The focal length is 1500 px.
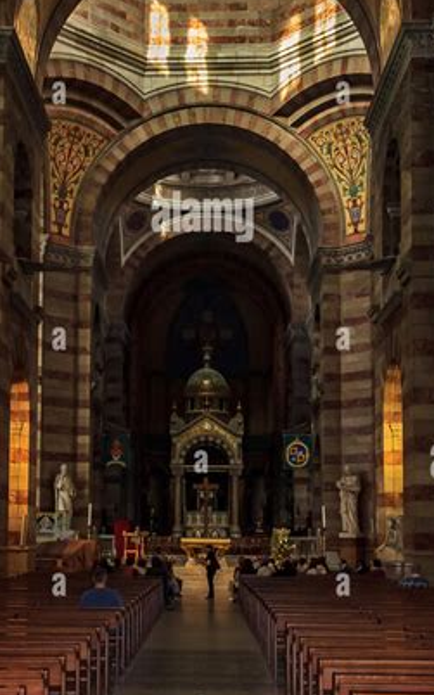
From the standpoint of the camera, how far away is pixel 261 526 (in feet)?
213

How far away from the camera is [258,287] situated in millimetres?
66979

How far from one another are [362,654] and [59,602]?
741cm

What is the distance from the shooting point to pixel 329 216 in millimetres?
41019

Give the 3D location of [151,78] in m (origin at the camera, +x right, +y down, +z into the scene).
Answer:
(-1.86, -7.60, 42.02)

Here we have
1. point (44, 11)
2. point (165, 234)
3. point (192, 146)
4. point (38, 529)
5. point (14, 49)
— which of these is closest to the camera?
point (14, 49)

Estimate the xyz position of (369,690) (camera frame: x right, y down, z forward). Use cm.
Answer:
(84, 188, 837)

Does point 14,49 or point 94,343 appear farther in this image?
point 94,343

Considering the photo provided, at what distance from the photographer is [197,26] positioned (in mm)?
42444

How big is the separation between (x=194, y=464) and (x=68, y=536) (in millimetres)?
27880

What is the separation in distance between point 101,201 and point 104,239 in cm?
288

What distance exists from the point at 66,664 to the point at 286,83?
3208cm

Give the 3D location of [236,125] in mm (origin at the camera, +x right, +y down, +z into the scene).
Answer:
(539, -6282, 42121)

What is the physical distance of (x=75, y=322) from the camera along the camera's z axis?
41.6 m

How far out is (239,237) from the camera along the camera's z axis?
57.5 metres

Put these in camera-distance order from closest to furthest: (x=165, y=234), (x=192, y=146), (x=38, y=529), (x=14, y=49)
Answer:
1. (x=14, y=49)
2. (x=38, y=529)
3. (x=192, y=146)
4. (x=165, y=234)

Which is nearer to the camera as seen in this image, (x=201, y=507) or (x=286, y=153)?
(x=286, y=153)

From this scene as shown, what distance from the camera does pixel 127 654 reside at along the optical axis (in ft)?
60.5

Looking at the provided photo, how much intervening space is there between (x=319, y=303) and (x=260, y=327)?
2670 centimetres

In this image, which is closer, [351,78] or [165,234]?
[351,78]

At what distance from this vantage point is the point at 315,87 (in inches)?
1590

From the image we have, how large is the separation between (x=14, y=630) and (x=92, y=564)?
23.6m

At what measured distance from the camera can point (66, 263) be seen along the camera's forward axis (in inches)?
1614
